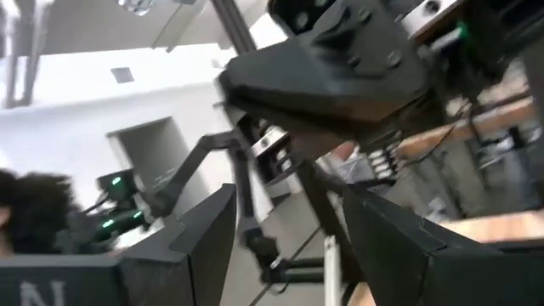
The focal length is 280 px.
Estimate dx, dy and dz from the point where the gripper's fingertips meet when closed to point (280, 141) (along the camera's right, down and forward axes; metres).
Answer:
(-0.003, -0.025, 0.080)

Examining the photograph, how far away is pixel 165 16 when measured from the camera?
3393mm

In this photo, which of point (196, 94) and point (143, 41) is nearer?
point (143, 41)

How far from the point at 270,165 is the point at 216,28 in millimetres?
4507

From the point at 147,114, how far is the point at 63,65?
105.0 cm

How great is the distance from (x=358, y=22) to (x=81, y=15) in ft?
11.658

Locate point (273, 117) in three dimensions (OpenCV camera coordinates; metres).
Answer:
(0.001, -0.012, 0.105)

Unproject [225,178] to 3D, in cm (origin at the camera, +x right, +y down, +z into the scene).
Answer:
(-62.6, 40.8, 393.7)

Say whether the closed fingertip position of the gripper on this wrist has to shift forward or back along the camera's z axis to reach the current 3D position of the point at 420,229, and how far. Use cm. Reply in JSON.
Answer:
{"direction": "back", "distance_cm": 4.0}

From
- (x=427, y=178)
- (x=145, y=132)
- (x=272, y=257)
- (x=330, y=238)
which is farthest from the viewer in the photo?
(x=145, y=132)

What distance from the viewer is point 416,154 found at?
4.755 feet

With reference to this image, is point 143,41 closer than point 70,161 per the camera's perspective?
No

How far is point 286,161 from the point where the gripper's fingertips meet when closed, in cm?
9.4

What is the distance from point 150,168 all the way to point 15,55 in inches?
70.13

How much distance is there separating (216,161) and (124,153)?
1177mm

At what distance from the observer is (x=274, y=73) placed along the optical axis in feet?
0.313

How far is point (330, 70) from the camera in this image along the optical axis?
0.105m

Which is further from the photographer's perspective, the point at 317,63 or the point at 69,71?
the point at 69,71

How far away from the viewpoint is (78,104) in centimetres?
317.9

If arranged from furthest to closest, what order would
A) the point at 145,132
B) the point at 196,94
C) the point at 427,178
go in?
the point at 196,94, the point at 145,132, the point at 427,178

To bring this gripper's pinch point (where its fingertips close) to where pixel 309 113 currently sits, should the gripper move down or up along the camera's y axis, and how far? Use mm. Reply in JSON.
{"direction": "up", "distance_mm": 33}

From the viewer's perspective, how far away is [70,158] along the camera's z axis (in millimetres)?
2995

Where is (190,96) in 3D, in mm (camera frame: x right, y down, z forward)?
(-1177, -806, 4115)

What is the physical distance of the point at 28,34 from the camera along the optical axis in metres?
2.186

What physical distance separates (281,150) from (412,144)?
1.451 meters

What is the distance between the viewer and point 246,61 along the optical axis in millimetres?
93

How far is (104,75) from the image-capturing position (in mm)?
3434
